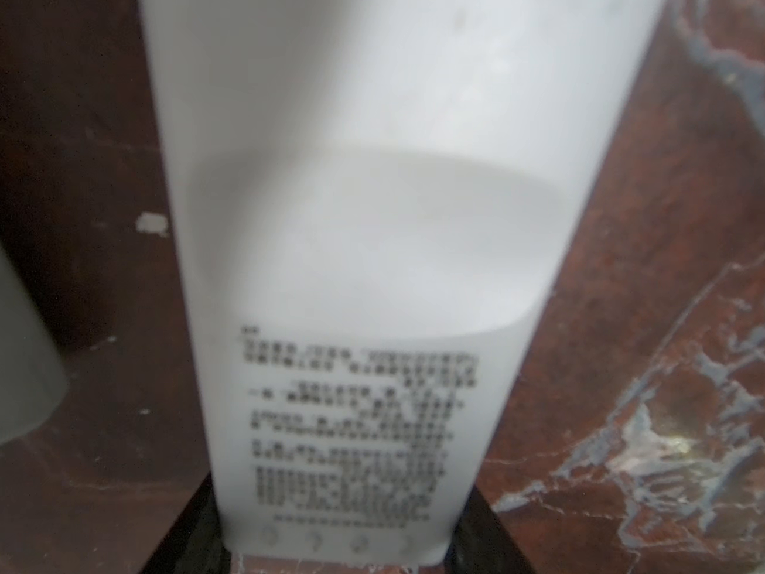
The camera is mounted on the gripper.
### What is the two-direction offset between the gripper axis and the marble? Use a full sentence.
For the TCP to aim directly at the marble, the required in-plane correction is 8.0 centimeters to the right and 2.0 centimeters up.

